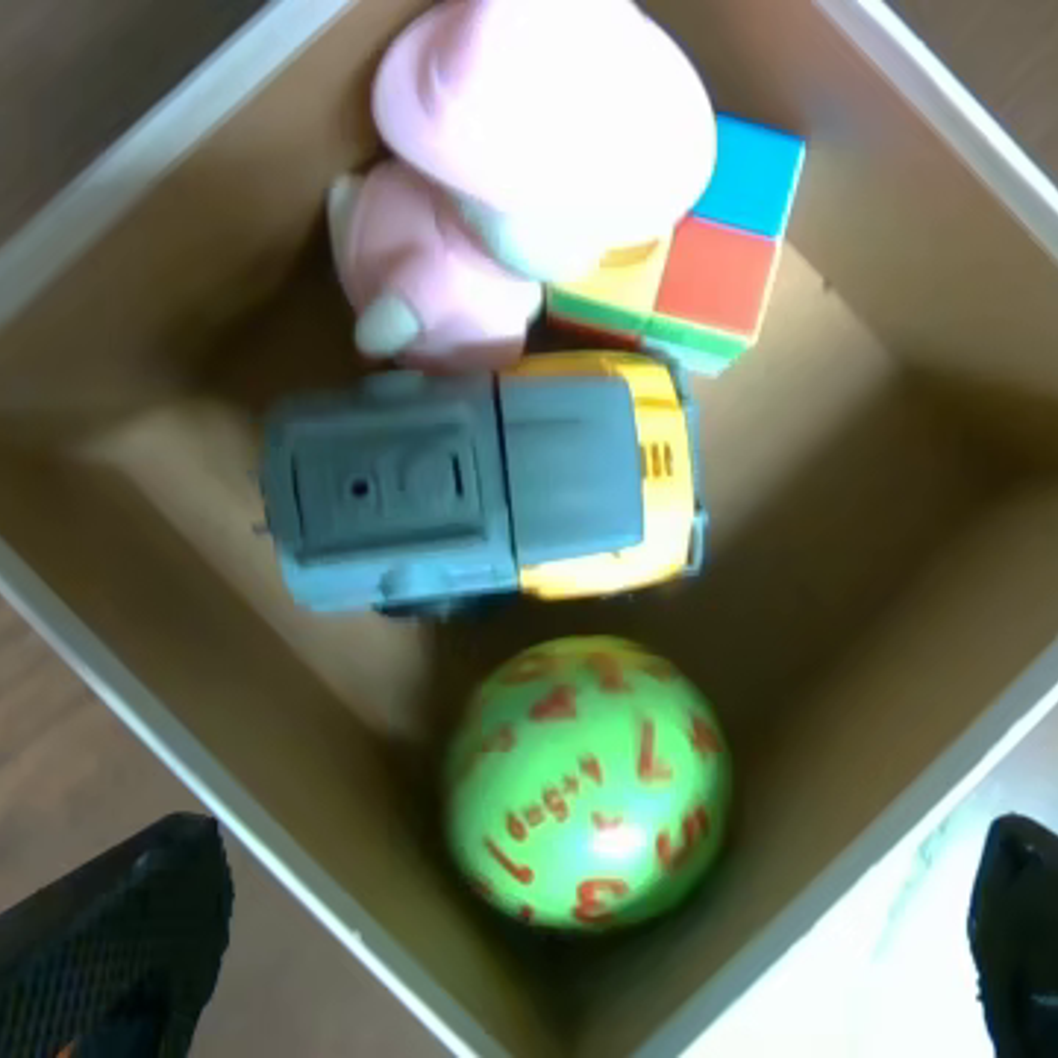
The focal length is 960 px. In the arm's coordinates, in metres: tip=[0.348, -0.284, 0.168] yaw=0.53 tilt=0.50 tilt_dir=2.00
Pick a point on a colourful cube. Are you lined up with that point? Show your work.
Colourful cube: at (677, 292)
Spot straight below the gripper: (551, 709)
Error right in the image ~ 0.028 m
Error up in the image ~ 0.093 m
Image right, in the arm's axes = (cos(yaw), sin(yaw)) = (cos(0.53), sin(0.53)) = (0.863, 0.506)
Image up, in the arm's axes = (-sin(yaw), cos(yaw)) = (-0.506, 0.863)
Move = error right * image right + error up * image up = 0.028 * (0.863, 0.506) + 0.093 * (-0.506, 0.863) = (-0.023, 0.094) m
Goal = tip + move = (0.348, -0.284) + (-0.023, 0.094) = (0.325, -0.190) m
Distance to move = sqrt((-0.023)**2 + 0.094**2) = 0.097 m
Lined up (within 0.02 m)? 0.097 >= 0.02, so no
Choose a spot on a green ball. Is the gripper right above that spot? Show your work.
Green ball: at (586, 759)
Spot straight below the gripper: (551, 709)
Error right in the image ~ 0.007 m
Error up in the image ~ -0.010 m
Image right, in the arm's axes = (cos(yaw), sin(yaw)) = (cos(0.53), sin(0.53)) = (0.863, 0.506)
Image up, in the arm's axes = (-sin(yaw), cos(yaw)) = (-0.506, 0.863)
Move = error right * image right + error up * image up = 0.007 * (0.863, 0.506) + (-0.010) * (-0.506, 0.863) = (0.011, -0.005) m
Goal = tip + move = (0.348, -0.284) + (0.011, -0.005) = (0.359, -0.289) m
Distance to move = sqrt(0.011**2 + (-0.005)**2) = 0.012 m
Lined up (within 0.02 m)? 0.012 < 0.02, so yes
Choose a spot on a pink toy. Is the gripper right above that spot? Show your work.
Pink toy: at (539, 92)
Spot straight below the gripper: (551, 709)
Error right in the image ~ -0.005 m
Error up in the image ~ 0.116 m
Image right, in the arm's axes = (cos(yaw), sin(yaw)) = (cos(0.53), sin(0.53)) = (0.863, 0.506)
Image up, in the arm's axes = (-sin(yaw), cos(yaw)) = (-0.506, 0.863)
Move = error right * image right + error up * image up = -0.005 * (0.863, 0.506) + 0.116 * (-0.506, 0.863) = (-0.063, 0.098) m
Goal = tip + move = (0.348, -0.284) + (-0.063, 0.098) = (0.285, -0.186) m
Distance to move = sqrt((-0.063)**2 + 0.098**2) = 0.117 m
Lined up (within 0.02 m)? 0.117 >= 0.02, so no
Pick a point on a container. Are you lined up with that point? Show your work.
Container: at (991, 451)
Spot straight below the gripper: (551, 709)
Error right in the image ~ 0.124 m
Error up in the image ~ 0.064 m
Image right, in the arm's axes = (cos(yaw), sin(yaw)) = (cos(0.53), sin(0.53)) = (0.863, 0.506)
Image up, in the arm's axes = (-sin(yaw), cos(yaw)) = (-0.506, 0.863)
Move = error right * image right + error up * image up = 0.124 * (0.863, 0.506) + 0.064 * (-0.506, 0.863) = (0.075, 0.118) m
Goal = tip + move = (0.348, -0.284) + (0.075, 0.118) = (0.423, -0.166) m
Distance to move = sqrt(0.075**2 + 0.118**2) = 0.140 m
Lined up (within 0.02 m)? 0.140 >= 0.02, so no
